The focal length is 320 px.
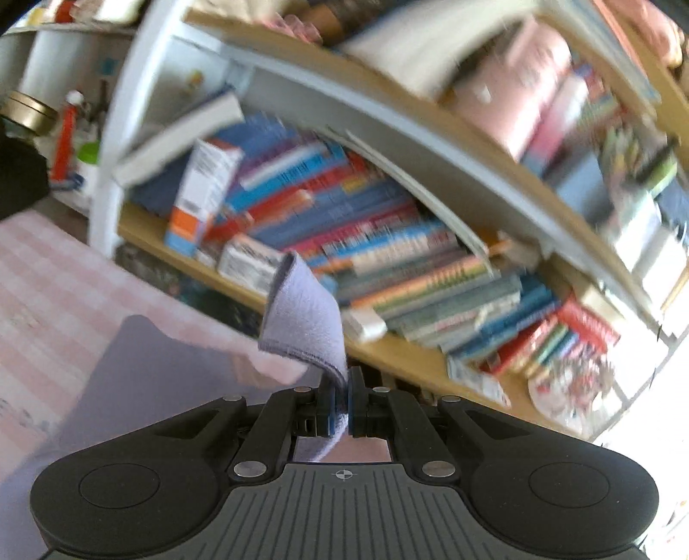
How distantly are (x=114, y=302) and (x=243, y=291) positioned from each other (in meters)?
0.16

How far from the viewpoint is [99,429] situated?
0.18 metres

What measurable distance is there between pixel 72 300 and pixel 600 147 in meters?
0.67

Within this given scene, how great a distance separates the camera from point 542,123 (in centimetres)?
27.3

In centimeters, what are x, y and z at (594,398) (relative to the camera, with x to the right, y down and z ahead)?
(47.4, 19.1, 45.5)

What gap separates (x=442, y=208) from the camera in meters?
0.34

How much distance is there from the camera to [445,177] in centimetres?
51.4

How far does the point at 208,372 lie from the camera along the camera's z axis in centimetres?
29.0

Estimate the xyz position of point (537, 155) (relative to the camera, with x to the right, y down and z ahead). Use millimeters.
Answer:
(216, -160, 291)

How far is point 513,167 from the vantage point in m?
0.28

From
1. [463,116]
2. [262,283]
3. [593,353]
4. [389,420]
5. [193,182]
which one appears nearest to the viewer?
[389,420]

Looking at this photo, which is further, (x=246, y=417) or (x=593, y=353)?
(x=593, y=353)

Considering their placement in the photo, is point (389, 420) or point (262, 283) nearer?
point (389, 420)

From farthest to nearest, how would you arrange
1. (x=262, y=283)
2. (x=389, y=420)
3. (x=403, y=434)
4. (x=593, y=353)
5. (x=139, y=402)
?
(x=593, y=353)
(x=262, y=283)
(x=139, y=402)
(x=389, y=420)
(x=403, y=434)

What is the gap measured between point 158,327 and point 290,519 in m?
0.33

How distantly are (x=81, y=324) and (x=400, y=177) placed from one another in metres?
0.38

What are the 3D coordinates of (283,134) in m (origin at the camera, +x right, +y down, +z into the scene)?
(-0.076, -0.199, 0.353)

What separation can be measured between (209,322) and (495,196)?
503mm

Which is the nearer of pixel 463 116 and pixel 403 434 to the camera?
pixel 403 434

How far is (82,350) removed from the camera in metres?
0.23

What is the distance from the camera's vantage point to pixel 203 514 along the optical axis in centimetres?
4.4

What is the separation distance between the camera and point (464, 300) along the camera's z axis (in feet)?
1.43

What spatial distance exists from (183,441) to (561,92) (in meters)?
0.43
